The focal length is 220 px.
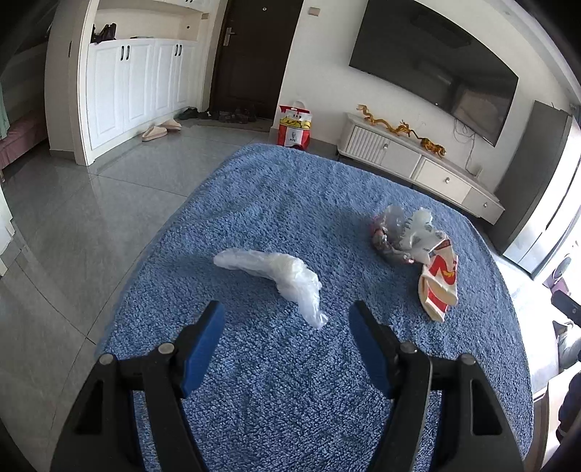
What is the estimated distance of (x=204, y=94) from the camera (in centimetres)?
205.4

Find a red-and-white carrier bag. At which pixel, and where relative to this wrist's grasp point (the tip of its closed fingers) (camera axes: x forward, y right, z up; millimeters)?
[295,126], offset (1418, 60, 945)

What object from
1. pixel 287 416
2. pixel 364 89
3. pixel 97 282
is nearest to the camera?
pixel 287 416

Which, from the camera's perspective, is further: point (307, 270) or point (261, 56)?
point (261, 56)

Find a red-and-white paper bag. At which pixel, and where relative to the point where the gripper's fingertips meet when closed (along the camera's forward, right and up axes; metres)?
(439, 283), offset (0.083, 0.178, -0.011)

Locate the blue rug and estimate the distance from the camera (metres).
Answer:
(276, 399), 0.135 metres

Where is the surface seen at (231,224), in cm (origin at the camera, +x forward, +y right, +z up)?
(25.2, -6.5, 2.3)

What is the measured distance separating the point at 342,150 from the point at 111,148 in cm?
188.4

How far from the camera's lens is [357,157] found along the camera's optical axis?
155.6 centimetres

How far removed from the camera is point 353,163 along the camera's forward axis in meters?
1.681

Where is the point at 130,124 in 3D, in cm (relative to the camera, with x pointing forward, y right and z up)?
(136.3, -135.5, 103.9)

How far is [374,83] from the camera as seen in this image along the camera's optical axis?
132.8cm

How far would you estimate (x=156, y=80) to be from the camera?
1361 mm

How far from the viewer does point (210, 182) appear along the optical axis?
0.306m

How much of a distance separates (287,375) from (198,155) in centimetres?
154.6

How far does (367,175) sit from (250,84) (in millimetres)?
2371

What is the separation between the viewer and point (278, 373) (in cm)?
15.1

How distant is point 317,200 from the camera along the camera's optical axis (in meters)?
0.327

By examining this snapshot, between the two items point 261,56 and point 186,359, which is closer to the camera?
point 186,359

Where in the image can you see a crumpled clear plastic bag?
[276, 274]
